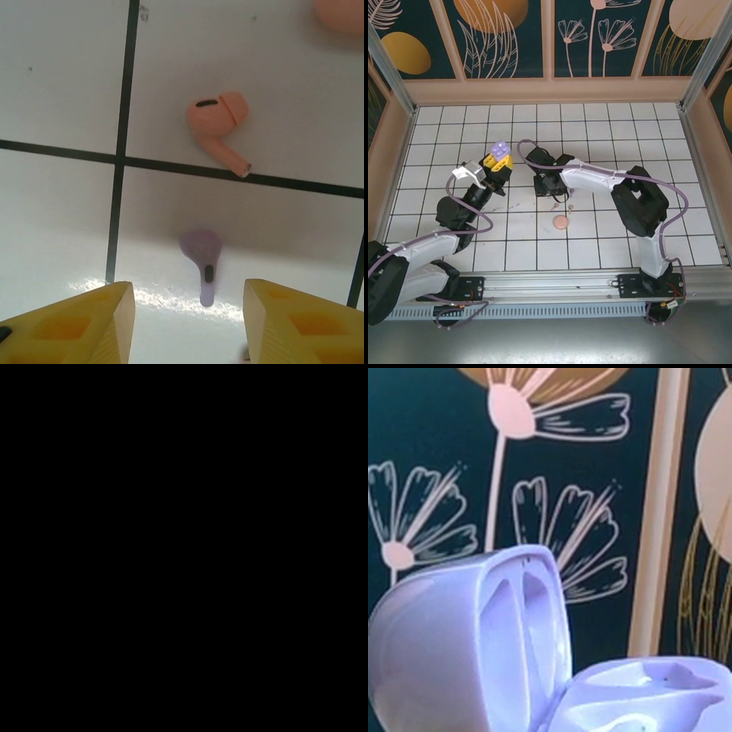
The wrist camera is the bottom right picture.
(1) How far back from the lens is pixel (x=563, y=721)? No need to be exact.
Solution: 8 centimetres
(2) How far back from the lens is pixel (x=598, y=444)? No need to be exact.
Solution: 71 centimetres
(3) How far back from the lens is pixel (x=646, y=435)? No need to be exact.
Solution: 75 centimetres
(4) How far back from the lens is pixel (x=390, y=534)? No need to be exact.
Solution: 61 centimetres
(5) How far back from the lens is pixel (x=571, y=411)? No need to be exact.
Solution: 69 centimetres
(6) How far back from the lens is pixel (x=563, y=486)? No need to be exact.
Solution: 70 centimetres
